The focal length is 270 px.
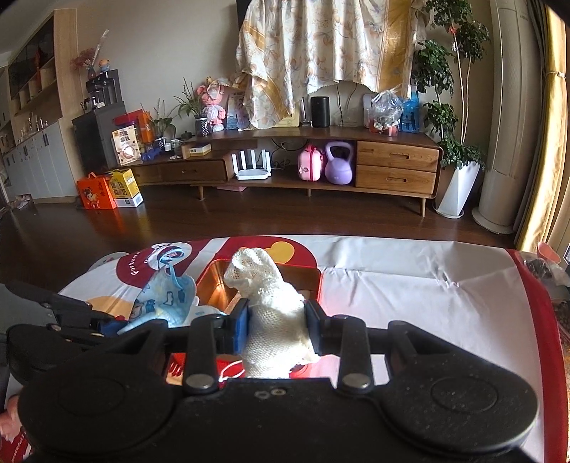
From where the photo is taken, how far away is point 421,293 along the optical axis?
407mm

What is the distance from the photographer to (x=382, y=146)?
1.360 metres

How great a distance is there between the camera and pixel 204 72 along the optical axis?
5.353 ft

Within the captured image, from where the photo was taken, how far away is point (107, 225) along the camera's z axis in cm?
177.9

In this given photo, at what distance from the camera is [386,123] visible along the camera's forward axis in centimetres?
137.6

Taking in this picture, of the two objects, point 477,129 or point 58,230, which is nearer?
point 477,129

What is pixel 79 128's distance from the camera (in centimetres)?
175.9

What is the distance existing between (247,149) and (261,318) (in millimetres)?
1779

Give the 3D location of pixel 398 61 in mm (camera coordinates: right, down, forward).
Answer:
(727, -1111, 1226)

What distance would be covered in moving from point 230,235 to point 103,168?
1.522m

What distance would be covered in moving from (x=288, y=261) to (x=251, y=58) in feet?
4.838

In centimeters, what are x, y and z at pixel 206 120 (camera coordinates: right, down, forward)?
(-51.7, -86.9, 169.3)

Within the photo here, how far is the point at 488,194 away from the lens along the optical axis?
130.2 cm

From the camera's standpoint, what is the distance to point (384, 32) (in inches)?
44.88

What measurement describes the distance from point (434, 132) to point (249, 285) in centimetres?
177.9

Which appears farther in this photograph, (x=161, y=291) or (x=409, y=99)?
(x=409, y=99)

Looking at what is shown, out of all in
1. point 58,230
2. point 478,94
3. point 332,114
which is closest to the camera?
point 478,94

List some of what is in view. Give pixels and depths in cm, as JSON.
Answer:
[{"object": "white knitted cloth", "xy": [265, 295], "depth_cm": 13.3}, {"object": "low wooden cabinet", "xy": [392, 160], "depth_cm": 138.5}, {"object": "tin", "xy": [214, 281], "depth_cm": 43.7}]
